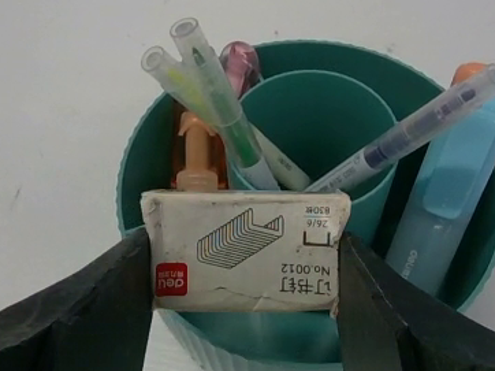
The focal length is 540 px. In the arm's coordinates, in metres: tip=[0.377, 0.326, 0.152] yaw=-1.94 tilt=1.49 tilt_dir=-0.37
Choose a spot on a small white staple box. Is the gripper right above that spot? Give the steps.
Small white staple box: pixel (230, 249)
Going straight down, the gripper lands at: (243, 245)
Gap right in the image ≈ -0.003 m
Gap up in the image ≈ -0.006 m
Image right, in the arm's axes = (cos(yaw), sin(yaw)) = (cos(-1.94), sin(-1.94)) = (-0.361, -0.933)
Image up, in the arm's axes = (-sin(yaw), cos(yaw)) = (0.933, -0.361)
Move = gap right * image right + gap up * image up = -0.003 * (-0.361, -0.933) + (-0.006) * (0.933, -0.361) = (-0.005, 0.005) m
Target = tip + move = (0.377, 0.326) + (-0.005, 0.005) = (0.372, 0.331) m
Distance to move = sqrt((-0.005)^2 + 0.005^2) = 0.007 m
Lined up (within 0.02 m)? 0.007 < 0.02, so yes
